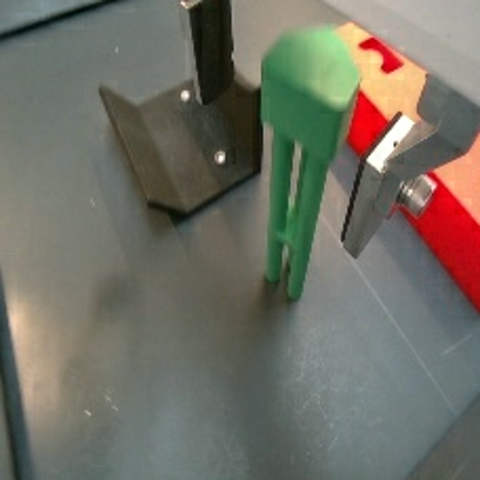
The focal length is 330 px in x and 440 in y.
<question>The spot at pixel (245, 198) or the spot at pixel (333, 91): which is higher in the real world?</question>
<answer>The spot at pixel (333, 91) is higher.</answer>
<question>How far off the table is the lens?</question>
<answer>It's 233 mm up.</answer>
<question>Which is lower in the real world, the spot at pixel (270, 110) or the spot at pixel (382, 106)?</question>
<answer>It's the spot at pixel (382, 106).</answer>
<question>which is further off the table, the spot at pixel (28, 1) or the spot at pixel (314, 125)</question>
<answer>It's the spot at pixel (314, 125).</answer>
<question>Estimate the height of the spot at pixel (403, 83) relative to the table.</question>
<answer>It's 49 mm up.</answer>
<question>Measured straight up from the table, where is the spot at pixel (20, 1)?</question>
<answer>Its height is 21 mm.</answer>
